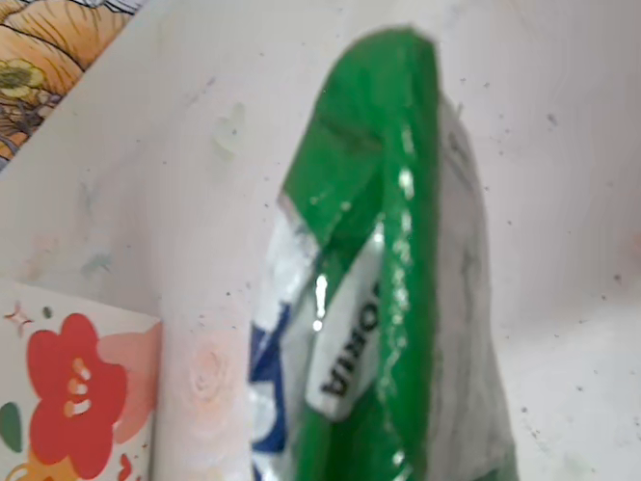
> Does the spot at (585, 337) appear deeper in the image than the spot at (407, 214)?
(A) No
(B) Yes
(B) Yes
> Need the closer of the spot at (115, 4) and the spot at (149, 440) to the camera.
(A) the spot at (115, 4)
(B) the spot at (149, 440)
(B) the spot at (149, 440)
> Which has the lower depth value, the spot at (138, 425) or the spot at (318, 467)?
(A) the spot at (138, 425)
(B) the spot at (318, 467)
(B) the spot at (318, 467)
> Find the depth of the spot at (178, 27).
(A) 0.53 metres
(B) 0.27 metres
(A) 0.53 metres
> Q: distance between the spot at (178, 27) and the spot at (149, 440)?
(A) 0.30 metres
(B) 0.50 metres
(A) 0.30 metres
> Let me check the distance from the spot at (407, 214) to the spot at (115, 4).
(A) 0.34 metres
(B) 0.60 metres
(B) 0.60 metres
